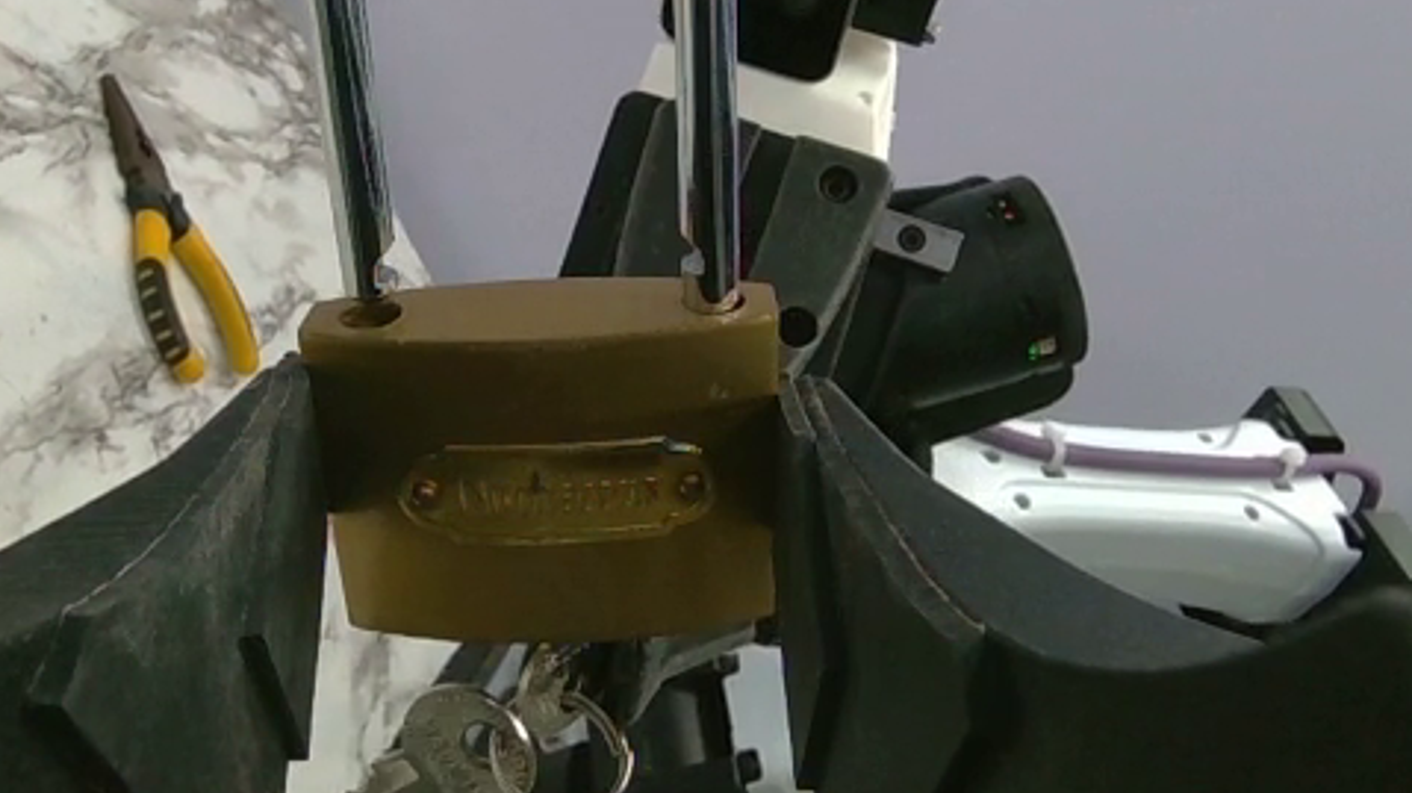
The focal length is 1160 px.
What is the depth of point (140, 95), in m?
0.589
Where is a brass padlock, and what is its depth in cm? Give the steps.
Pixel: (549, 449)
Edges: (325, 94), (731, 79)
Apparent size = √((731 − 325)² + (94 − 79)²) = 406 px
True size ≈ 4.4 cm
Distance = focal length × true size ÷ apparent size = 1160 × 4.4 ÷ 406 = 12.6 cm
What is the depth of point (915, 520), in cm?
9.4
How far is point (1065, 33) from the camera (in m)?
0.719
